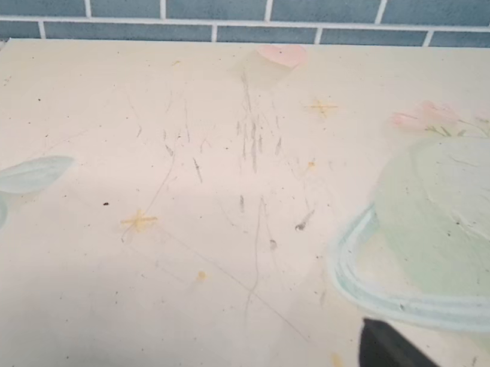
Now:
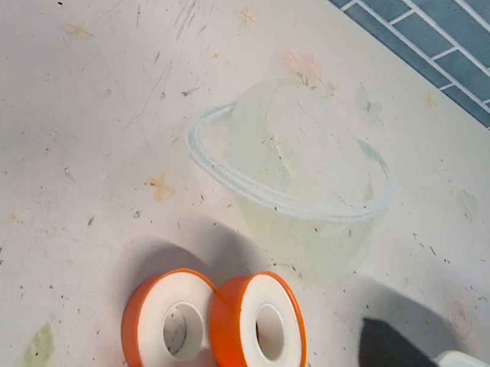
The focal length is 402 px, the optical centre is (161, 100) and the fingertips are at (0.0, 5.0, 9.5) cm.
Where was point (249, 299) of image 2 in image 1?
out of view
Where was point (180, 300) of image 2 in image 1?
out of view
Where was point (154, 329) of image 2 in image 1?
out of view
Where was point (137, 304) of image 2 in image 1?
out of view
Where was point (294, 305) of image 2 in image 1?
out of view
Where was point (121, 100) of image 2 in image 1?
[222, 277]
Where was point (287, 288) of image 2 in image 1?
out of view
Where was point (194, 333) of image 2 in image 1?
out of view
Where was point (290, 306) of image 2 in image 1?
out of view
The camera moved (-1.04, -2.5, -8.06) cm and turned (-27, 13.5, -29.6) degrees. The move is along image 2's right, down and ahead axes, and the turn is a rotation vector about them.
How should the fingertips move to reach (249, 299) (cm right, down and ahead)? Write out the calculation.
Same point in image 1: out of view, so can't triangulate
Estimated depth: about 27.1 cm
Right of the camera: about 6.0 cm
Down from the camera: about 12.5 cm
From the fingertips = (right, down, depth) - fingertips = (6.0, 12.5, 27.1) - (0.0, 5.0, 9.5) = (6.0, 7.5, 17.6) cm
If I closed now, would that point be between the fingertips? no
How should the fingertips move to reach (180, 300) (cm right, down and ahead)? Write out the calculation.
Same point in image 1: out of view, so can't triangulate
Estimated depth: about 27.8 cm
Right of the camera: about 1.4 cm
Down from the camera: about 12.9 cm
From the fingertips = (right, down, depth) - fingertips = (1.4, 12.9, 27.8) - (0.0, 5.0, 9.5) = (1.4, 7.9, 18.3) cm
If I closed now, would that point be between the fingertips? no
